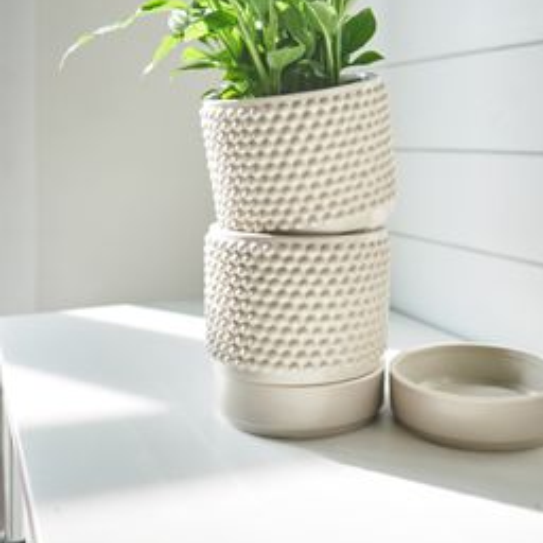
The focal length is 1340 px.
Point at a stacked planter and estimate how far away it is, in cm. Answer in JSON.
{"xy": [300, 257], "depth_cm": 103.9}
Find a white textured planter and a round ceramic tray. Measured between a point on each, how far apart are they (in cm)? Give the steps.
White textured planter: at (302, 160), depth ≈ 104.4 cm
Round ceramic tray: at (480, 395), depth ≈ 110.0 cm
Gap in the image plane ≈ 24.2 cm
Depth gap = 110.0 - 104.4 = 5.6 cm
Straight-line distance = √(gap in the image plane² + depth gap²) = √(24.2² + 5.6²) = 24.8 cm
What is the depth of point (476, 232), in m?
1.366
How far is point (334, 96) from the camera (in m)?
1.051
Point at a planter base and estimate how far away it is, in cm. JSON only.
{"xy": [298, 406], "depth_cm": 104.5}
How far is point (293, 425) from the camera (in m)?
1.046
